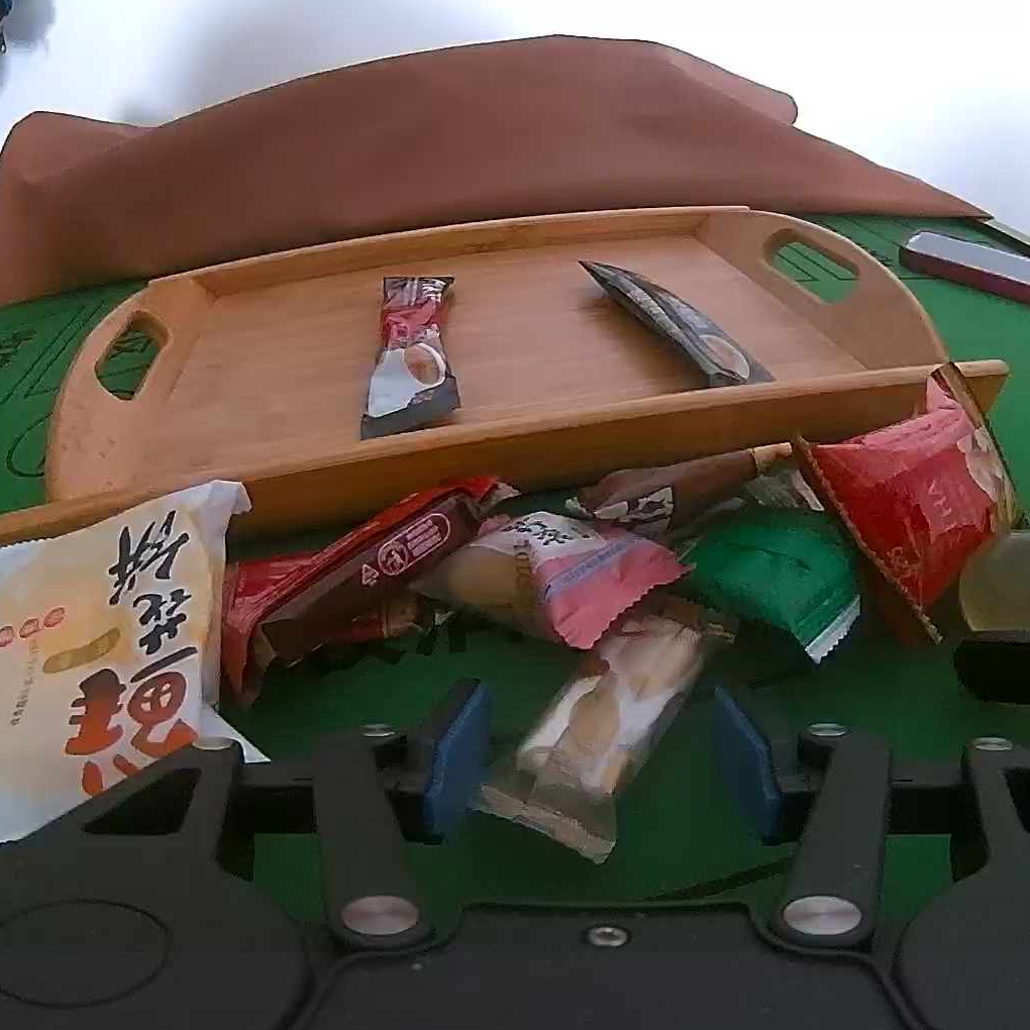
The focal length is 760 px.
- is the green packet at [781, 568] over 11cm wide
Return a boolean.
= False
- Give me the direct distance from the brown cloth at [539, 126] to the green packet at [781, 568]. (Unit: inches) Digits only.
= 19.3
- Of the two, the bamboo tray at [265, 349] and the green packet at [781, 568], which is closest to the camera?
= green packet
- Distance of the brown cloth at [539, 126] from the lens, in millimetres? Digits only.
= 539
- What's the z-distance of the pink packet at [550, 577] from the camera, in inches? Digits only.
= 6.7
